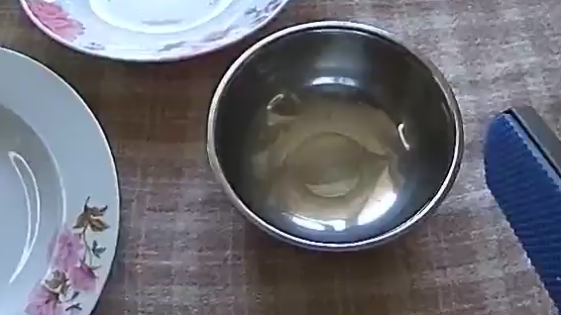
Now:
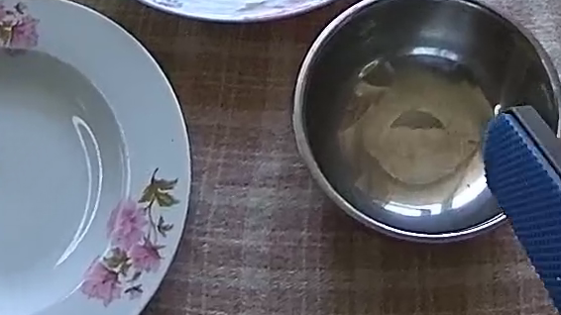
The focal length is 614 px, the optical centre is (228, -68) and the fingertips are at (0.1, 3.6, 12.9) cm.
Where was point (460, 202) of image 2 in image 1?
[370, 216]
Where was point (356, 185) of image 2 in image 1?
[271, 205]
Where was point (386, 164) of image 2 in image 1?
[298, 185]
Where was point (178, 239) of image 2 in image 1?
[111, 260]
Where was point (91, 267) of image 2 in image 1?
[34, 290]
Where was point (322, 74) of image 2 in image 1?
[232, 107]
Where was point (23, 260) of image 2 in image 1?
out of view
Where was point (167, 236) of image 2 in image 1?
[101, 257]
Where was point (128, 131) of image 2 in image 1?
[62, 165]
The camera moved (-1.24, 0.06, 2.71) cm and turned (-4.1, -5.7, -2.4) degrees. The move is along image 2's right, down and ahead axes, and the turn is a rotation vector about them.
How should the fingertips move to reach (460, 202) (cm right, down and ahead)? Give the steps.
Match in image 1: (370, 216)
Lens distortion: too large to triangulate
Depth: about 22.7 cm
Right of the camera: about 9.8 cm
Down from the camera: about 11.4 cm
From the fingertips = (right, down, depth) - fingertips = (9.8, 11.4, 22.7) - (0.1, 3.6, 12.9) = (9.7, 7.8, 9.8) cm
Would the fingertips close on that exact spot? no
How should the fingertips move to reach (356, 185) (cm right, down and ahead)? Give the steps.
Match in image 1: (271, 205)
Lens distortion: too large to triangulate
Depth: about 23.8 cm
Right of the camera: about 5.4 cm
Down from the camera: about 10.7 cm
From the fingertips = (right, down, depth) - fingertips = (5.4, 10.7, 23.8) - (0.1, 3.6, 12.9) = (5.3, 7.1, 10.9) cm
Would the fingertips close on that exact spot? no
